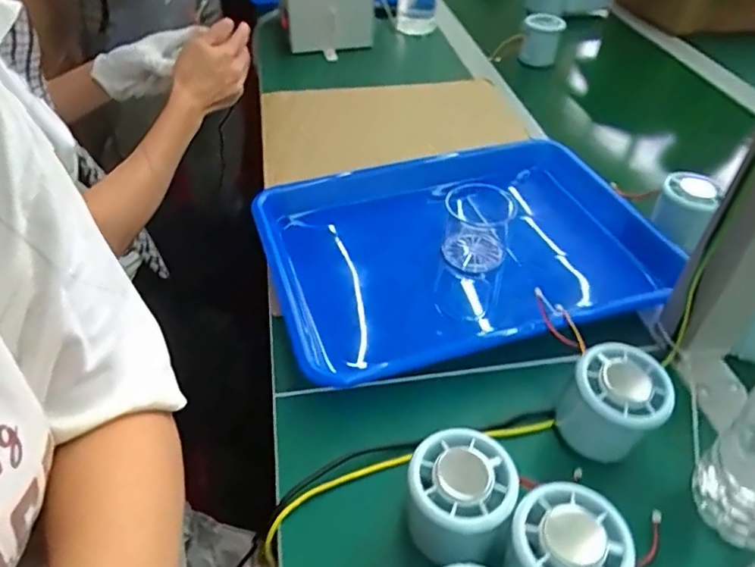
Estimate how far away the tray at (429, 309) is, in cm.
51.2
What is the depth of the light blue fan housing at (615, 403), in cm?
35.9
